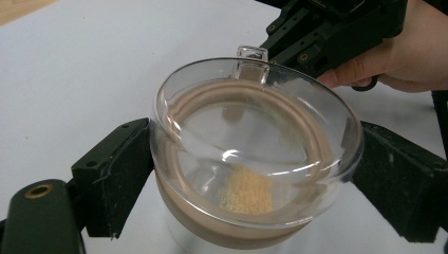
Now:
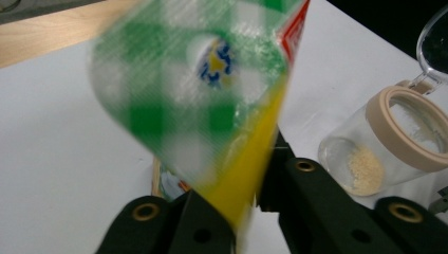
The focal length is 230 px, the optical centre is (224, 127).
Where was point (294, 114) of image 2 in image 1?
hidden
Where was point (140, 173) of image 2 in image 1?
out of view
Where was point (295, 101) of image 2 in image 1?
hidden
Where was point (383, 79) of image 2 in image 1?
hidden
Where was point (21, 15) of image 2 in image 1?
out of view
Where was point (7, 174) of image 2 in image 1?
out of view
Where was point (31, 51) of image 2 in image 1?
out of view
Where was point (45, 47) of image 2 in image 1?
out of view
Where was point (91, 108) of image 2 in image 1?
out of view
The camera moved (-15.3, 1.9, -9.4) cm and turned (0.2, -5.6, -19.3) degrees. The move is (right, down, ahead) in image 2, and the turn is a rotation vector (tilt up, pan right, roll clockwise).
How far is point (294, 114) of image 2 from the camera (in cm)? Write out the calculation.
Match in image 1: hidden, so can't triangulate
Depth by eye ≈ 28.9 cm
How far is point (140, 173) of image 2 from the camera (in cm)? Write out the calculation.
Match in image 1: out of view, so can't triangulate
Depth by eye ≈ 20.3 cm
